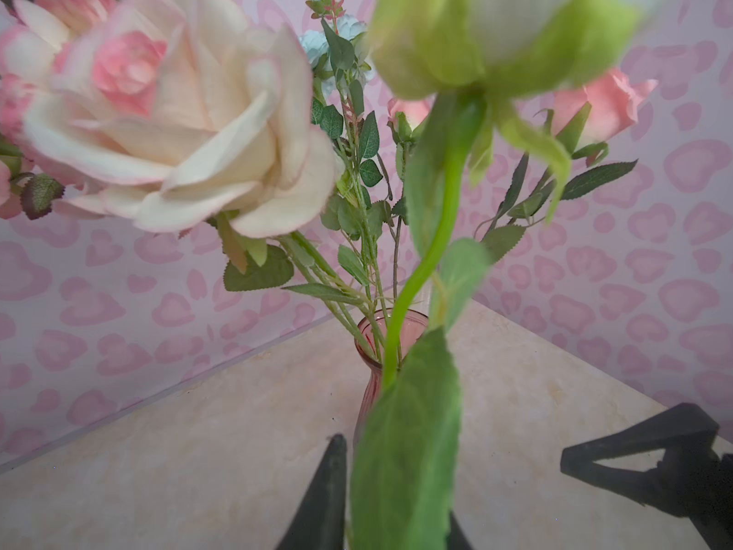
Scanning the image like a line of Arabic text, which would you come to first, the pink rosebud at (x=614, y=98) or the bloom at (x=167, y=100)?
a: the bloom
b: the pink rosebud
b

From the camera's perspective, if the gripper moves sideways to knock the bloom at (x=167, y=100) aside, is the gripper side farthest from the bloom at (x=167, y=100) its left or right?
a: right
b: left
a

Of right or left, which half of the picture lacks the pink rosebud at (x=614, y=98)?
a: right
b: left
b

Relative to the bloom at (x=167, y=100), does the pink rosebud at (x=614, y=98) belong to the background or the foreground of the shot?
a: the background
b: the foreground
a

